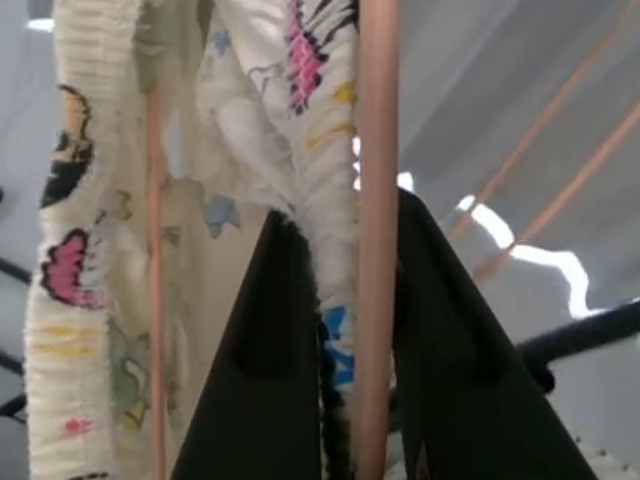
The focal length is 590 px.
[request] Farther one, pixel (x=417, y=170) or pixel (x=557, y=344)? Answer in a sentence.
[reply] Pixel (x=417, y=170), it's more distant.
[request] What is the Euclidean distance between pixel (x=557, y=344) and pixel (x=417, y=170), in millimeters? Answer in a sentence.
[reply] That's roughly 934 millimeters.
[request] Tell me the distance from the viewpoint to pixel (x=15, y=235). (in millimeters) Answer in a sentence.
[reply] Its depth is about 1080 millimeters.
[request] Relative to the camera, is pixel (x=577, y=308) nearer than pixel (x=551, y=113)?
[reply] No
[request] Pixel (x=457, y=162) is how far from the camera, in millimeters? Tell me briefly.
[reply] Depth: 1252 millimeters.
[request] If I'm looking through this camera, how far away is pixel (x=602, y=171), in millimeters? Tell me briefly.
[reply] Roughly 1137 millimeters from the viewpoint.
